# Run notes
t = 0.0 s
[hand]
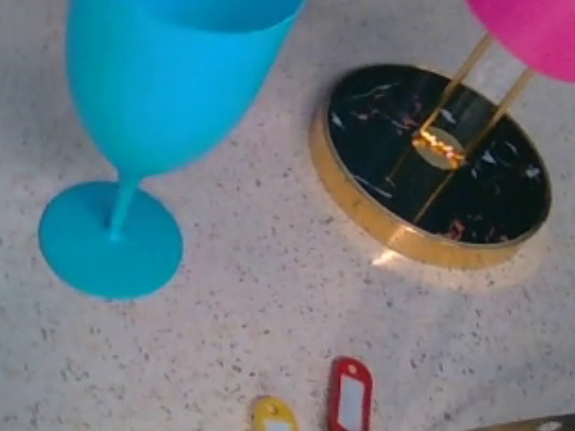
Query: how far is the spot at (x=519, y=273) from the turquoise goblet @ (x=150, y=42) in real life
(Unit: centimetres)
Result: Roughly 30.5 centimetres.
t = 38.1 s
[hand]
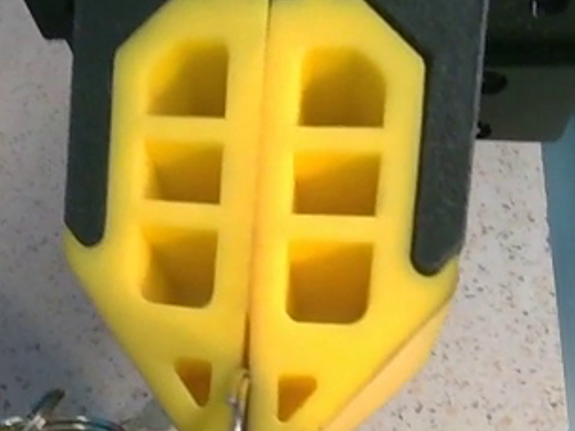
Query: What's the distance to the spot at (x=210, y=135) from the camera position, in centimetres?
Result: The camera is 9.3 centimetres from the spot at (x=210, y=135).
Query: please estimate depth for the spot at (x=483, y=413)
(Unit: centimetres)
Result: Depth: 29.6 centimetres.
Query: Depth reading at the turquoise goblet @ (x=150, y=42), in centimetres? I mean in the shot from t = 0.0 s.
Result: It's 23.6 centimetres away.
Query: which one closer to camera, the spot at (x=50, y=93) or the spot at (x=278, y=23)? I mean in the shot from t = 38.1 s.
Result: The spot at (x=278, y=23) sits closer.
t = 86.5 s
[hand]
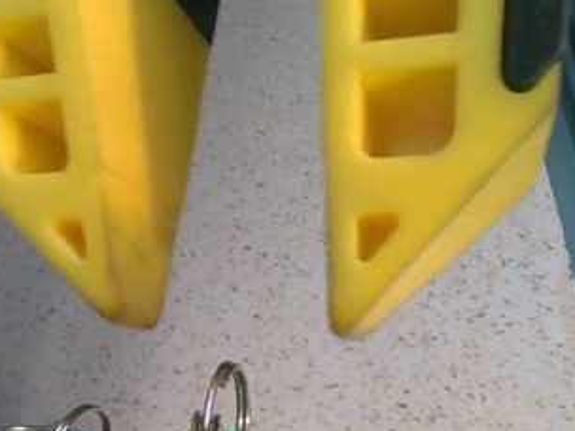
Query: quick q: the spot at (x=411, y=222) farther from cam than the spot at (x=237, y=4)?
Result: no
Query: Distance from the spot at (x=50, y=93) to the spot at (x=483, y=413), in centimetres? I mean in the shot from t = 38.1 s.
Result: 32.4 centimetres or so.
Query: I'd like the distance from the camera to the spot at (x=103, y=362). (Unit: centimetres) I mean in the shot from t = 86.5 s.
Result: Its depth is about 32.8 centimetres.
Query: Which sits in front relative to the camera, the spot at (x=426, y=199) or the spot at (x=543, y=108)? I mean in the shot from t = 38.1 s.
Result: Closer: the spot at (x=426, y=199)
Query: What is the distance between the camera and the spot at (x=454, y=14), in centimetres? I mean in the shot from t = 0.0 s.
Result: Estimated at 62.7 centimetres.
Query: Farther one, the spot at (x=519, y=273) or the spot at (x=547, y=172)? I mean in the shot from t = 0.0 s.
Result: The spot at (x=547, y=172) is further away.
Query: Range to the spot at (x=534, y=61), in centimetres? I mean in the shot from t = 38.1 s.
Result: It's roughly 13.6 centimetres from the lens.
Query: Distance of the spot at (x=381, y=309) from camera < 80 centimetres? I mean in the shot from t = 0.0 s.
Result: yes
